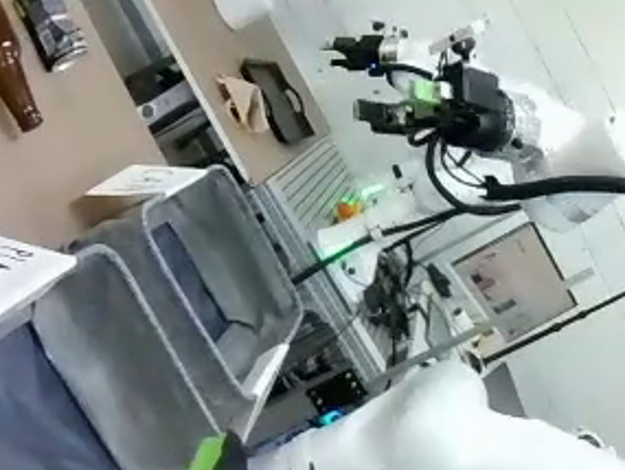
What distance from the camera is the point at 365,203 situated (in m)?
2.37

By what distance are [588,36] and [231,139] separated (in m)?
2.10

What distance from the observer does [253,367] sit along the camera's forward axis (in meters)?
0.86

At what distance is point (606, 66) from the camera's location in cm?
338.3

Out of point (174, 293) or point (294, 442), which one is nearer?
point (174, 293)

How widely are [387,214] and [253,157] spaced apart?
0.51m

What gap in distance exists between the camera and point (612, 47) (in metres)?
3.35

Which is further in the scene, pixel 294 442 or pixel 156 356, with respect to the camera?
pixel 294 442

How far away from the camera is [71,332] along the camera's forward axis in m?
0.68

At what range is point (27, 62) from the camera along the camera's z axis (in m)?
0.88

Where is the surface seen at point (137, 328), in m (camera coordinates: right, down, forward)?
(-0.154, 0.080, 0.682)

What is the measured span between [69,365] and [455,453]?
426mm

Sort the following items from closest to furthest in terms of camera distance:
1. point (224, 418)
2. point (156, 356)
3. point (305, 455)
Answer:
point (156, 356), point (224, 418), point (305, 455)

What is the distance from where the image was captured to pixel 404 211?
241.5 cm

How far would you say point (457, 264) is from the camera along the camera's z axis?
2907mm

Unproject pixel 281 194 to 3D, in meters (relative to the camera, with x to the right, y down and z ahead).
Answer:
(-0.082, -0.107, 2.093)

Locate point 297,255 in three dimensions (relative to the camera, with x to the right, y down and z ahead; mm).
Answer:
(-41, 54, 2070)

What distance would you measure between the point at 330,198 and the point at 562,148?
4.903 feet

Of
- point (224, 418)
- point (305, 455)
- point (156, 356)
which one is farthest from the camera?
point (305, 455)

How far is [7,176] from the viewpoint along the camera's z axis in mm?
747

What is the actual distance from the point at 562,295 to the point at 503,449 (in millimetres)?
2139

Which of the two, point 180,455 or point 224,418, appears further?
point 224,418

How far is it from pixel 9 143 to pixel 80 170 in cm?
11.6
